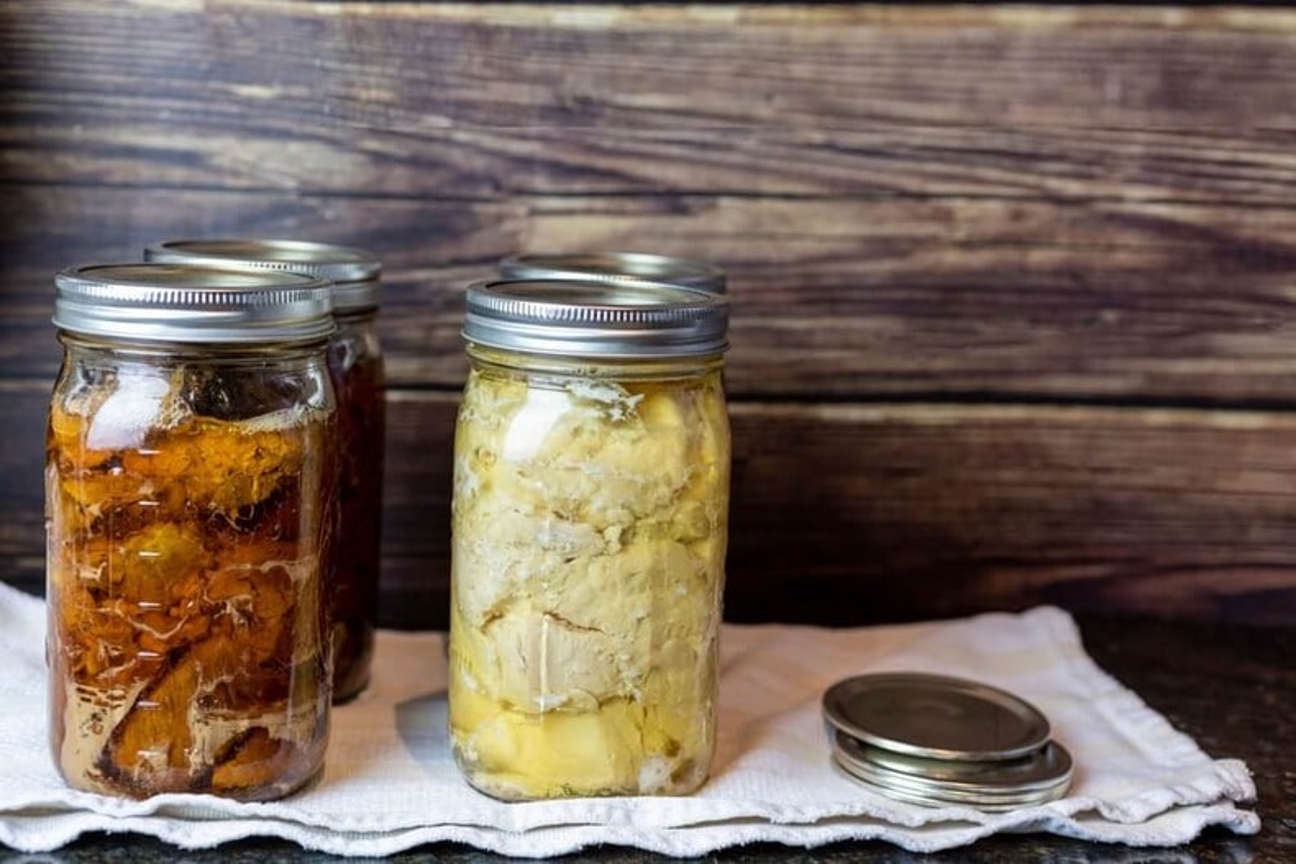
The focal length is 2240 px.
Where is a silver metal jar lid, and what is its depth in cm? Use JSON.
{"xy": [192, 305], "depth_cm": 71.4}
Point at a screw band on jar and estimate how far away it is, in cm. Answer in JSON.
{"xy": [616, 269], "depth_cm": 91.5}
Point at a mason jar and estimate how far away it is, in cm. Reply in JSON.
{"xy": [189, 530], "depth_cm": 72.3}
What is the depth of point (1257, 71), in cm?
98.5
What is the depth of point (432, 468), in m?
0.988
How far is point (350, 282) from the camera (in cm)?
84.4
